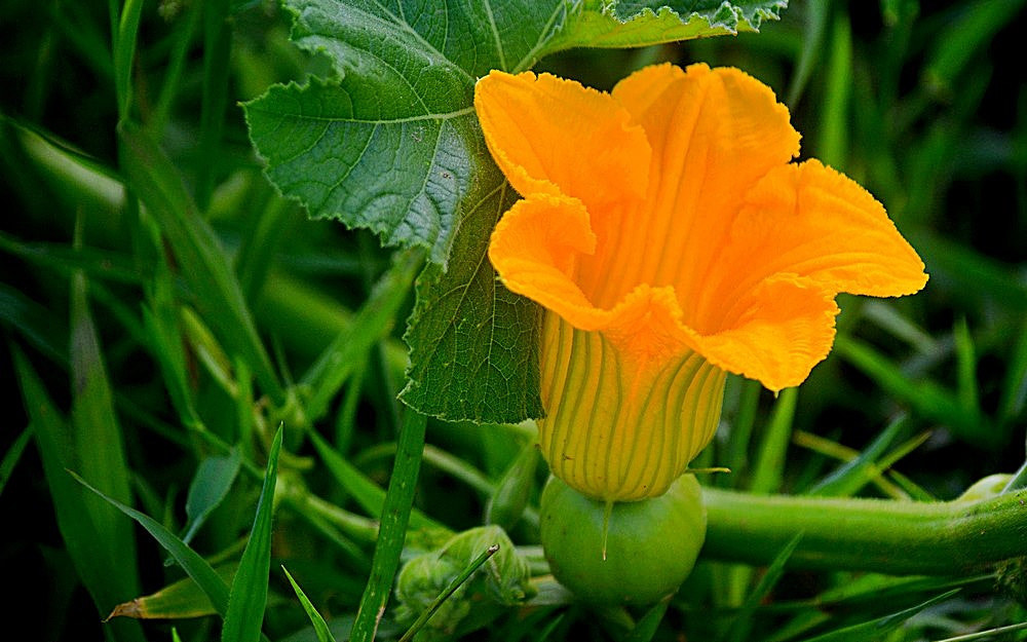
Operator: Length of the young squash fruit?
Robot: 40 mm.
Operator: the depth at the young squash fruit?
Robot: 405 mm.
